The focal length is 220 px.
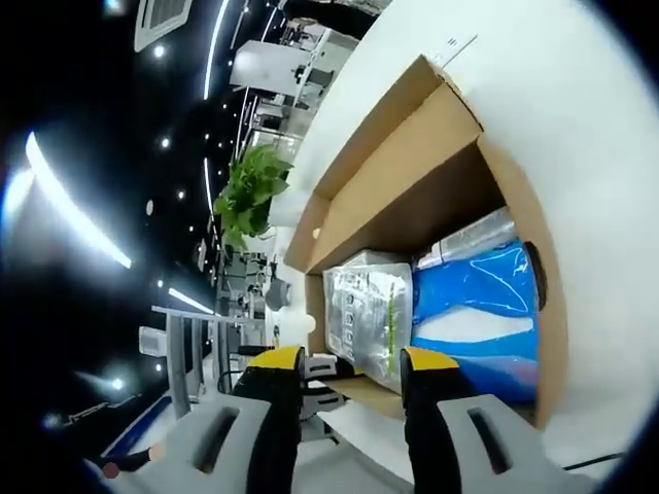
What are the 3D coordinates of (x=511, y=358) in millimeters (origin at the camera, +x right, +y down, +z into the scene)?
(90, 59, 82)

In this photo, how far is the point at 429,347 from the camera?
138 mm

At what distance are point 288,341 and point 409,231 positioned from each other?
0.763m

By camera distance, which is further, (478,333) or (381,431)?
(381,431)

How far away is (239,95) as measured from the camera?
4125mm

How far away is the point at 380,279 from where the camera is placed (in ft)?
0.636

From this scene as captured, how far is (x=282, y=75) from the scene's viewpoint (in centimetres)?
369.3

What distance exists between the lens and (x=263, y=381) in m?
0.073

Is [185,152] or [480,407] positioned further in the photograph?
[185,152]

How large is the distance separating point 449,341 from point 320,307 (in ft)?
0.701

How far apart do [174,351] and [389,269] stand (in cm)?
265.5

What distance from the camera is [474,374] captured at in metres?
0.100

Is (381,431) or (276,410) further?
(381,431)

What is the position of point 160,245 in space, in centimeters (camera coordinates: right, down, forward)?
(-329.6, -11.4, 277.7)

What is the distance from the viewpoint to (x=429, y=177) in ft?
0.401

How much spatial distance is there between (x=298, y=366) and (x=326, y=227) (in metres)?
0.257

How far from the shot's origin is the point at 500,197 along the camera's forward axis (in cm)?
12.6

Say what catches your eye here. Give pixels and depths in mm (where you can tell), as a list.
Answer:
- pouch [365, 314]: 210 mm
- box [413, 175]
